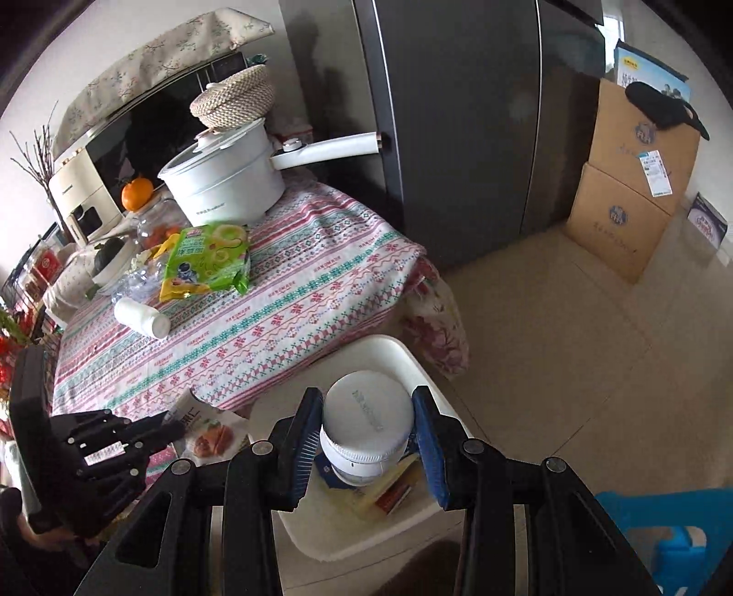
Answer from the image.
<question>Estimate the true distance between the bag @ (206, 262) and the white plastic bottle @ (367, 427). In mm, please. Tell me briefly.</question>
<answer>Looks like 395mm.</answer>
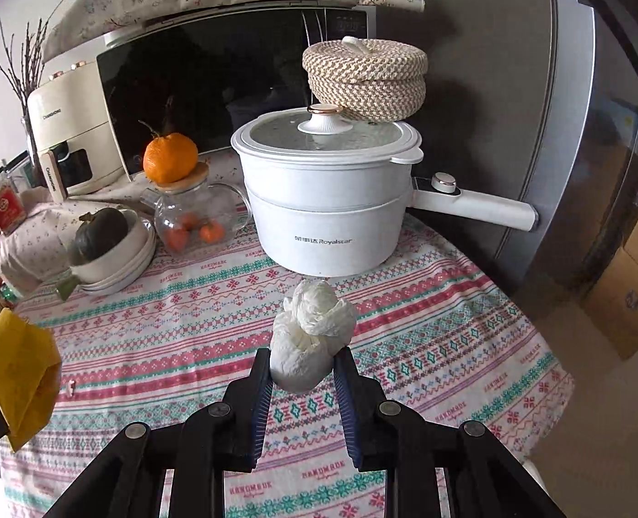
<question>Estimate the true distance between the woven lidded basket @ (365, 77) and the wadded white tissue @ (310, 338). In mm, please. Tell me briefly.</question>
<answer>Looks like 294mm.</answer>
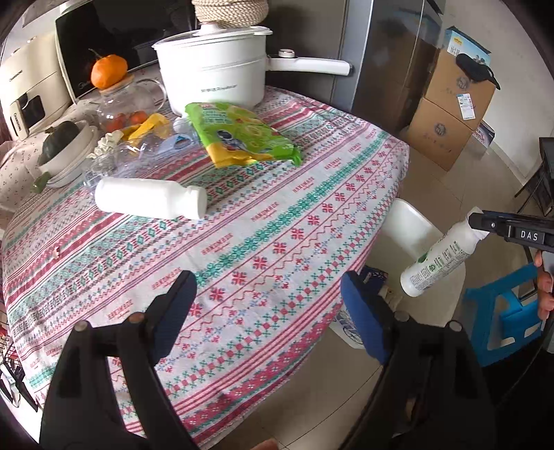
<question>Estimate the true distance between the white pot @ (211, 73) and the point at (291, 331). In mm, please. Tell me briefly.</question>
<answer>Looks like 386mm.</answer>
